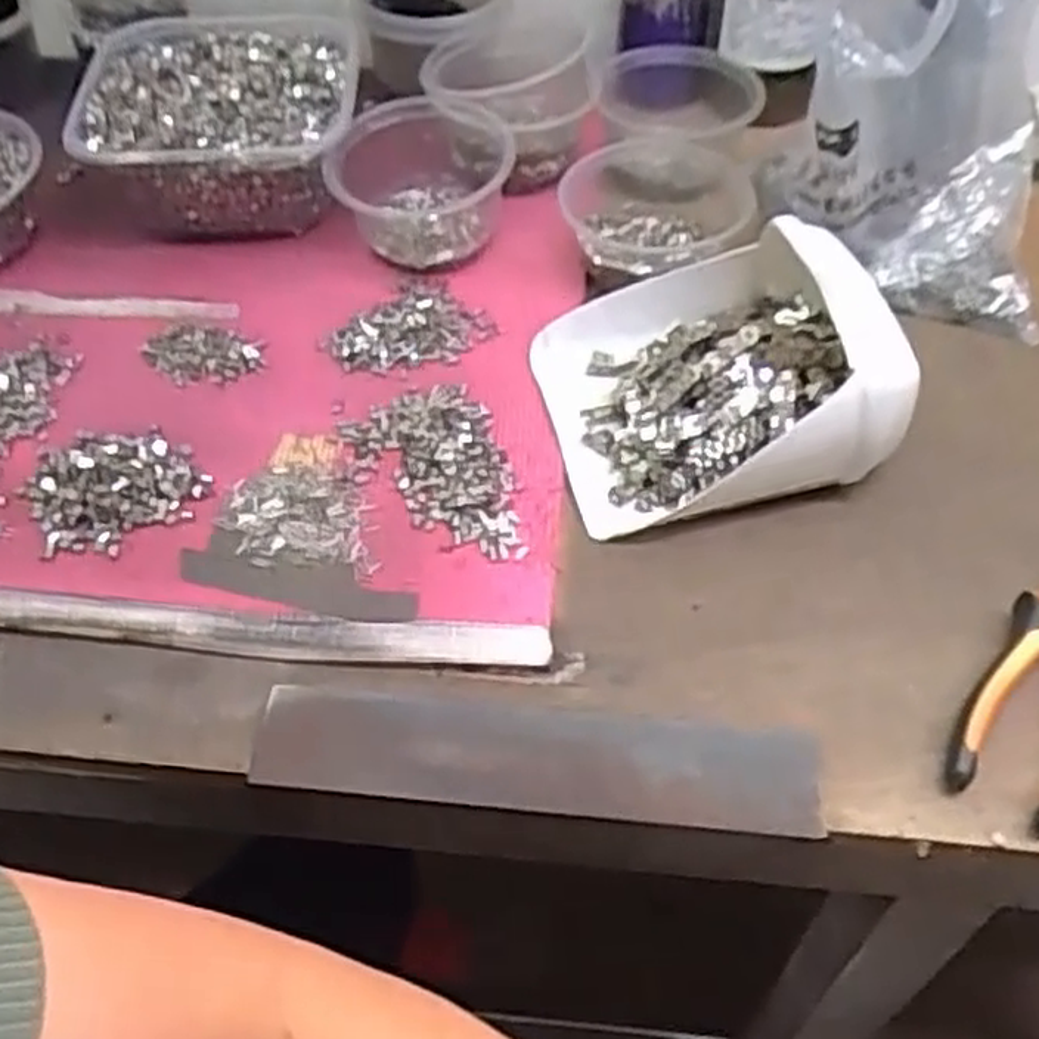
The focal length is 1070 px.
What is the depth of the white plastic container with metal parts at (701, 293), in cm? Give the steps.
Edges: (556, 442), (901, 327)
True size ≈ 19.4 cm
Size in pixels = √((901 - 556)² + (442 - 327)²) = 364 px
Distance from the camera = focal length × true size / size in pixels = 1070 × 19.4 / 364 = 57.0 cm
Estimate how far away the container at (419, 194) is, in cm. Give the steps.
Edges: (323, 168), (513, 168)
True size ≈ 11.9 cm
Size in pixels = 513 - 323 = 190 px
Distance from the camera = focal length × true size / size in pixels = 1070 × 11.9 / 190 = 67.0 cm
